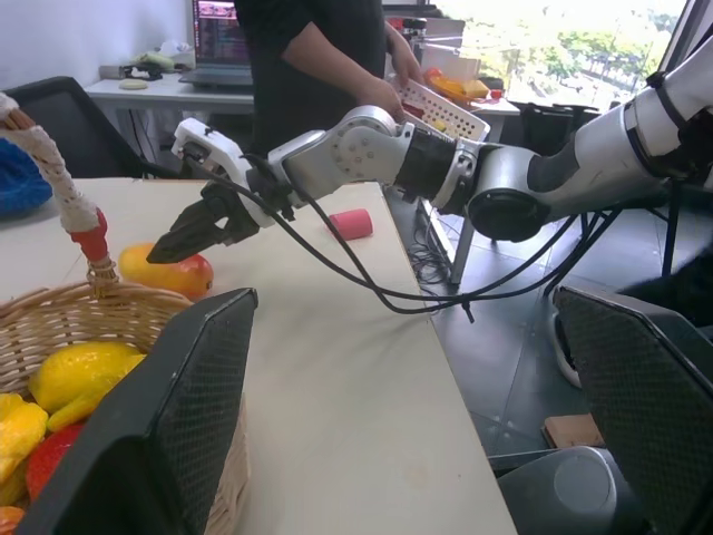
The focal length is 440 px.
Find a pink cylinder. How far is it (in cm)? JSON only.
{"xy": [353, 223], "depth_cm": 58.5}
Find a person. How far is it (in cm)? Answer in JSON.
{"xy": [313, 57], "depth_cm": 87.8}
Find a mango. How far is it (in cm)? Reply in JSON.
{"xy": [168, 271], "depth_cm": 43.2}
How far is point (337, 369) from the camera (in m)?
0.383
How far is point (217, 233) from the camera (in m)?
0.404
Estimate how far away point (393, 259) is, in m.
0.536
